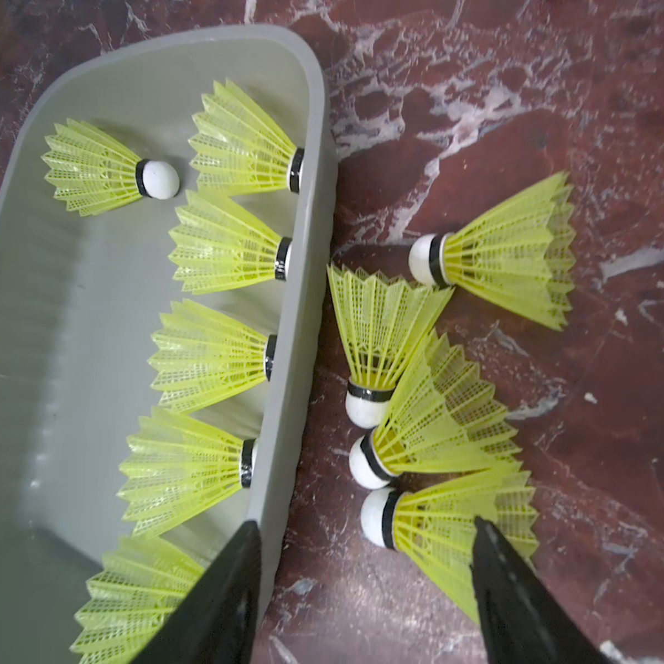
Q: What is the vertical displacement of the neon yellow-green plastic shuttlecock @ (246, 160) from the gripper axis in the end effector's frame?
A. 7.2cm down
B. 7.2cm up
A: B.
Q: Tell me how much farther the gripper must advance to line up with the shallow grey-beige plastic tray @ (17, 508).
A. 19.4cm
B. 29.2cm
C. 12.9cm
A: C.
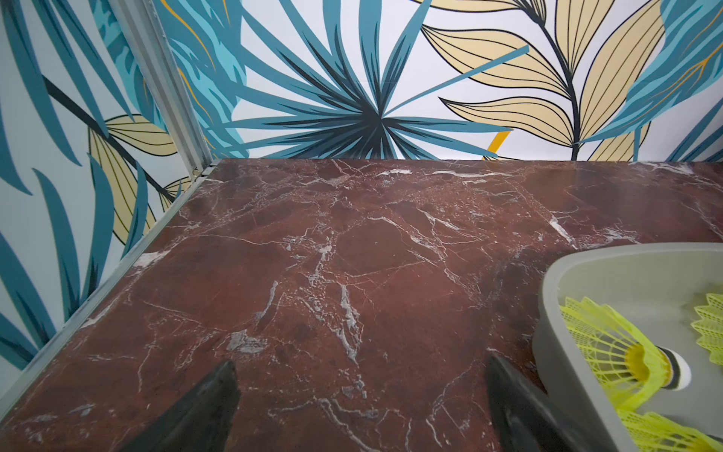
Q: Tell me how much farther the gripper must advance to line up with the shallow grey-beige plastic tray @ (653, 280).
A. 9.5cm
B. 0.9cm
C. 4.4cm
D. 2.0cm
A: A.
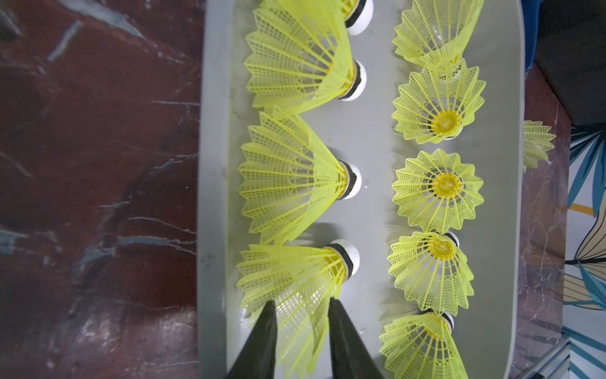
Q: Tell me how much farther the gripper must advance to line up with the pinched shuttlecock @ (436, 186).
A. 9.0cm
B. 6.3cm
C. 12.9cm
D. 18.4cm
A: C.
